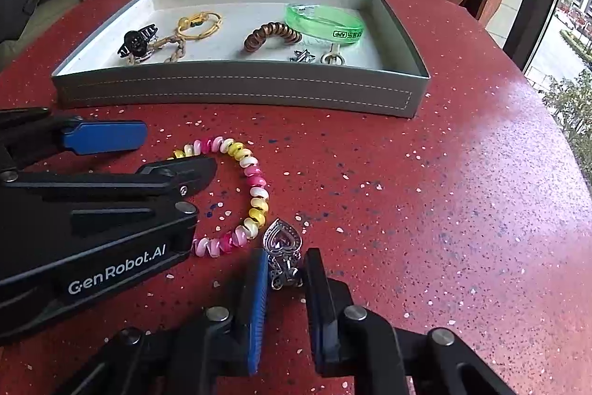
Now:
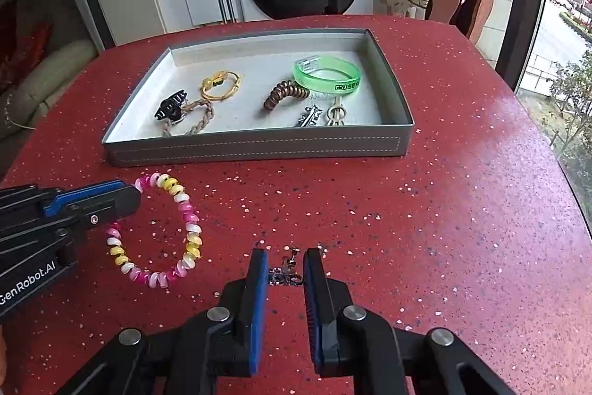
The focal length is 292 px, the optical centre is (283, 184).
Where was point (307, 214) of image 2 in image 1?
[285, 174]
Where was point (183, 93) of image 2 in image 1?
[153, 28]
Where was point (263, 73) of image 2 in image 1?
[249, 18]
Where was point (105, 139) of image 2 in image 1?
[56, 73]
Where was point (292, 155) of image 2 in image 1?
[272, 99]
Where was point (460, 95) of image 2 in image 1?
[472, 69]
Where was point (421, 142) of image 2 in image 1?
[431, 107]
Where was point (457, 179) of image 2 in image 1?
[473, 154]
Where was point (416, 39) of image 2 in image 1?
[424, 11]
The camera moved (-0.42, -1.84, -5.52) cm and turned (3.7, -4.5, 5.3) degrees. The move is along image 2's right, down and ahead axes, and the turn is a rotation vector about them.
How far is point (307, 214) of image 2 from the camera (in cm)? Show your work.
In image 1: (285, 174)
Lens distortion: small
Corrected for the turn = (285, 174) rotated by (-3.7, 4.5, -5.3) degrees = (308, 192)
Disparity in y = 192 - 214 = -22 px
Pixels from centre = 192 - 184 = 8 px
Depth = (focal length * move down - pixels from centre * move ahead) / disparity = (292 * (-1.84) - 8 * (-5.52)) / (-22) = (-537.28 - (-44.16)) / (-22) = -493.12 / (-22) = 22.4 cm
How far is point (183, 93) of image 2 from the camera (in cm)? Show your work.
In image 1: (153, 28)
Lens distortion: too large to triangulate
Depth: about 29.3 cm
